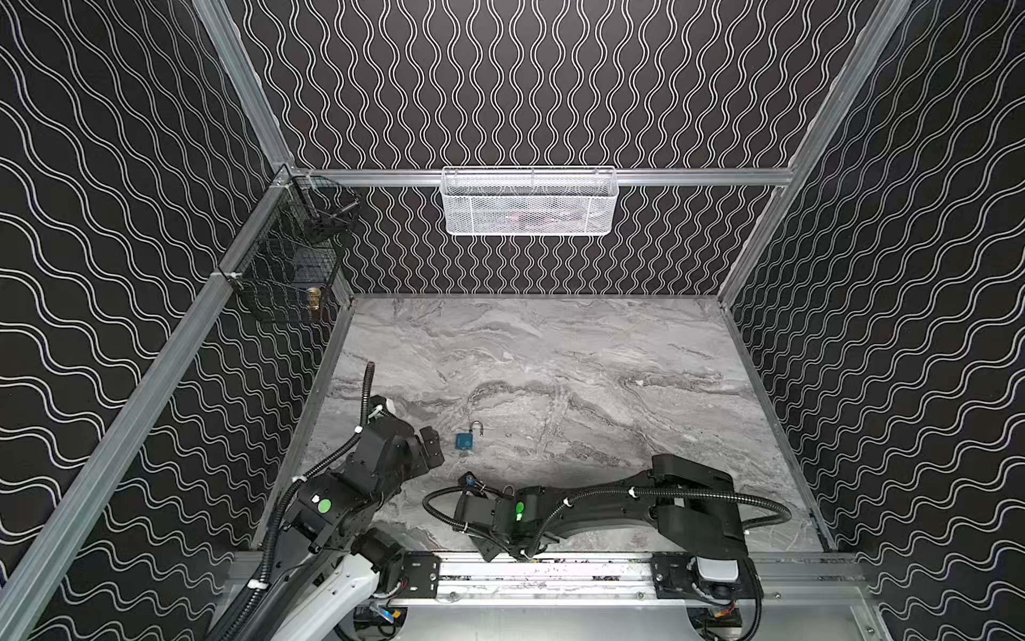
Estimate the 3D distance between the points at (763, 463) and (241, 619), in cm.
97.1
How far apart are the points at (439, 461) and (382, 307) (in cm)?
67.0
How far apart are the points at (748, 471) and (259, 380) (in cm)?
109.0
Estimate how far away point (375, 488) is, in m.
0.525
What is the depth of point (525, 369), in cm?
105.7
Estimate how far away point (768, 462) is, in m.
0.900
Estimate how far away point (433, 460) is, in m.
0.664
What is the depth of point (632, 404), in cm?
99.3
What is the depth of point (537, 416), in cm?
97.4
